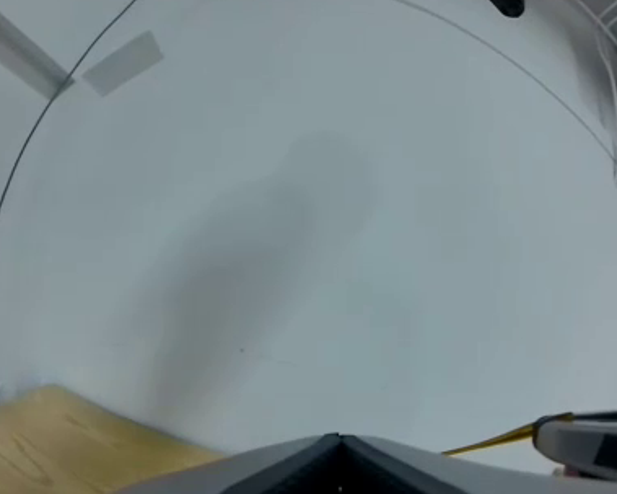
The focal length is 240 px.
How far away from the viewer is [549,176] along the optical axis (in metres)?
0.595

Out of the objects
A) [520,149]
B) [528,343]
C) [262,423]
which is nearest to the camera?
[262,423]

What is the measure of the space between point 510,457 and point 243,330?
901 millimetres

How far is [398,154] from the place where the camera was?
0.571m

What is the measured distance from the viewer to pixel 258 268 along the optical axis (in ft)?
1.706

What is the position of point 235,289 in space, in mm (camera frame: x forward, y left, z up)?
(512, 156, -85)

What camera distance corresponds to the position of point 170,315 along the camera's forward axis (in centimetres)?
49.9

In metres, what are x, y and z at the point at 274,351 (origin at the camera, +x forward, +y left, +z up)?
(0.495, 0.078, -0.220)

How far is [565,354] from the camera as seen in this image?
0.515 meters

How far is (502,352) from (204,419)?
80.4 cm

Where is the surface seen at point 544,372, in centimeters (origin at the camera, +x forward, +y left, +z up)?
(50.4, -75.6, -35.4)

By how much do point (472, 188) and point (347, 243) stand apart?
37.0cm

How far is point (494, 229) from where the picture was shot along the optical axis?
1.825 ft

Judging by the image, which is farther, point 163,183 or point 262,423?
point 163,183

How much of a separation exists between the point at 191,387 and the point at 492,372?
78.5cm

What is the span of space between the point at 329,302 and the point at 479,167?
536mm

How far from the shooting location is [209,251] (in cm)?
52.2

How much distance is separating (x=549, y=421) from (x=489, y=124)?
79.1 cm

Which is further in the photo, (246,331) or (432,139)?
(432,139)

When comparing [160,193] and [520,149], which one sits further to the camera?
[520,149]

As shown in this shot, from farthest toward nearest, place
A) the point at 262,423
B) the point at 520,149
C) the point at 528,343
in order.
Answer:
the point at 520,149
the point at 528,343
the point at 262,423

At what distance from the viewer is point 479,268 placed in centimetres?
53.9

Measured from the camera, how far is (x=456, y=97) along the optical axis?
2.000ft
